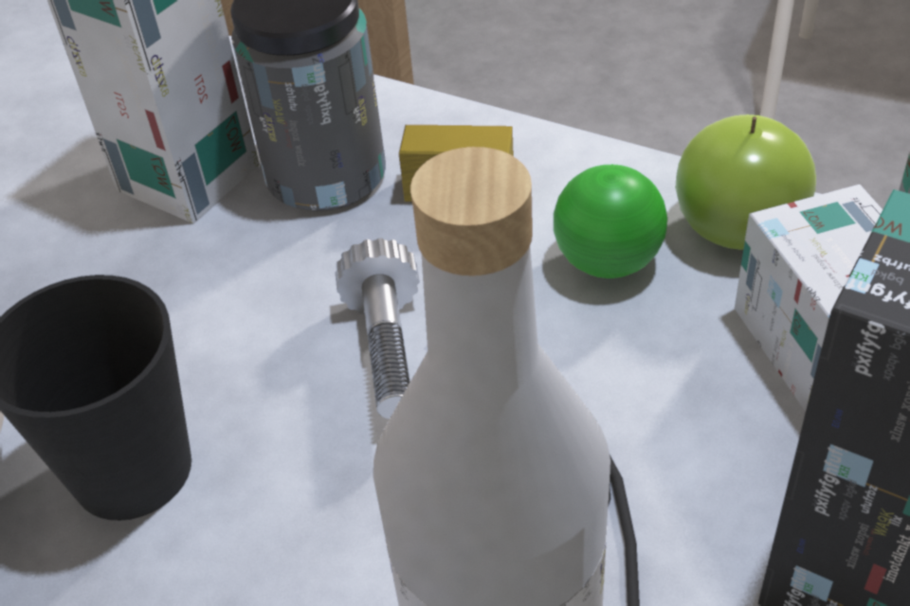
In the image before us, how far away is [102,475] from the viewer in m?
0.54

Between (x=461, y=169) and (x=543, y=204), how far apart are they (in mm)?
449

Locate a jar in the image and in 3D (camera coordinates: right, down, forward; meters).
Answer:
(310, 98), at (-0.085, -0.121, 0.670)

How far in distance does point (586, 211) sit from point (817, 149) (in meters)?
1.72

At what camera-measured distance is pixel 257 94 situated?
678 millimetres

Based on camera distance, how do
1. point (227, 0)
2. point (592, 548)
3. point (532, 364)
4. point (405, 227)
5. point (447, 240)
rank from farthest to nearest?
1. point (227, 0)
2. point (405, 227)
3. point (592, 548)
4. point (532, 364)
5. point (447, 240)

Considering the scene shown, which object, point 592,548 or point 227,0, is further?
point 227,0

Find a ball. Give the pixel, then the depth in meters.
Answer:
[609, 221], 0.632 meters

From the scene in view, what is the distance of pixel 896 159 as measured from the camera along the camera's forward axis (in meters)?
2.18

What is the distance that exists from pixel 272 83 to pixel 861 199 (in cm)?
33.7

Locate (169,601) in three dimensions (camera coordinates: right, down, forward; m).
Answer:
(-0.138, 0.144, 0.546)

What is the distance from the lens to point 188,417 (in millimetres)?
625

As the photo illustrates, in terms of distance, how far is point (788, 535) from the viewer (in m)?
0.48

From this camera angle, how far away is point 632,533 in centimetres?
54.9

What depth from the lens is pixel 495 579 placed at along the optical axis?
34.3 centimetres

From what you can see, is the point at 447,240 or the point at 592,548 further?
the point at 592,548

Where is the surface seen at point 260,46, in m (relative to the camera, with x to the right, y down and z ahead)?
(-0.112, -0.147, 0.652)

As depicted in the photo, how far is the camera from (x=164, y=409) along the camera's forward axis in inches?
21.28

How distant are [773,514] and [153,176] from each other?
431 mm
